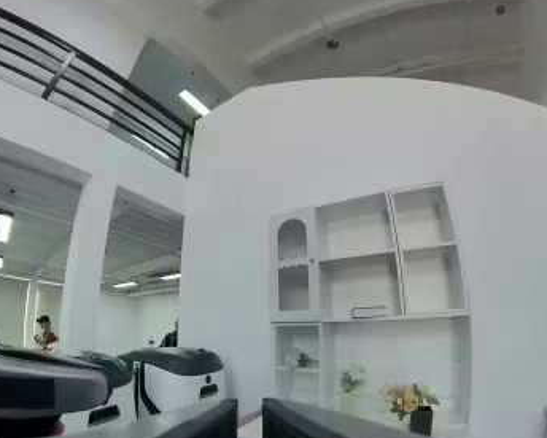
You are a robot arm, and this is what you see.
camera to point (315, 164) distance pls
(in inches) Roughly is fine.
72 inches

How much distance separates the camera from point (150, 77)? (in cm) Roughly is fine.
389 centimetres

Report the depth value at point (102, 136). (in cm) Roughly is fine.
183 centimetres

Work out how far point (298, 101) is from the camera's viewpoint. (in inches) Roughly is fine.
86 inches

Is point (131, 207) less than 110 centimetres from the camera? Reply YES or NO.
NO

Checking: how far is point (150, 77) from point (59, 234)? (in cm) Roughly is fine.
306 centimetres

